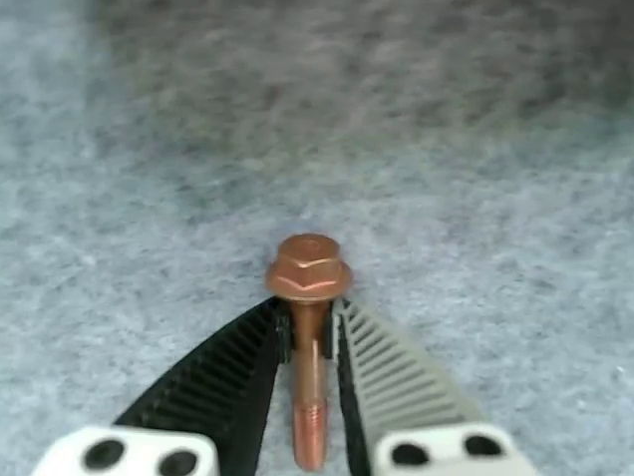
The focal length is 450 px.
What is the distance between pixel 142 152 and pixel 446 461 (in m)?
0.087

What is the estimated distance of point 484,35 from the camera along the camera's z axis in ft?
0.300

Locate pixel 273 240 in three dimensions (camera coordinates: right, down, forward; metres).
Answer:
(-0.011, 0.001, 0.110)

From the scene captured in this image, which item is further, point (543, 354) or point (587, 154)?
point (543, 354)

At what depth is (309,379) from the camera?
11.6cm

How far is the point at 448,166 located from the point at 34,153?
9.4cm

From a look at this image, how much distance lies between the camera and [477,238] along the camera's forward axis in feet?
0.356

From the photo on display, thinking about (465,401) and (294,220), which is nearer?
(465,401)

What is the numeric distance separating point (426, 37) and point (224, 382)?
8.1 cm

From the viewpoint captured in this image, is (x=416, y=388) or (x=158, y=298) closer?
(x=416, y=388)

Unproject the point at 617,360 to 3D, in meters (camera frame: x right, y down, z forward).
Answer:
(0.081, 0.033, 0.120)

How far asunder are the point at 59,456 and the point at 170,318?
5.1cm

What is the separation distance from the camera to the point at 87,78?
97mm

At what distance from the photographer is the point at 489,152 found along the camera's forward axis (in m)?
0.100

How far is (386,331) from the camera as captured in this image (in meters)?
0.103

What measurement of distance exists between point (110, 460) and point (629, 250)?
0.389 ft

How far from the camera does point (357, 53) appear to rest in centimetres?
9.3

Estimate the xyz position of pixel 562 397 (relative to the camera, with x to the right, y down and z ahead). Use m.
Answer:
(0.069, 0.045, 0.126)

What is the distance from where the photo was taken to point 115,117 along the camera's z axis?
100 millimetres

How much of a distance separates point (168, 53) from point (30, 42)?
2.9 cm

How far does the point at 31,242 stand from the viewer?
0.368 feet
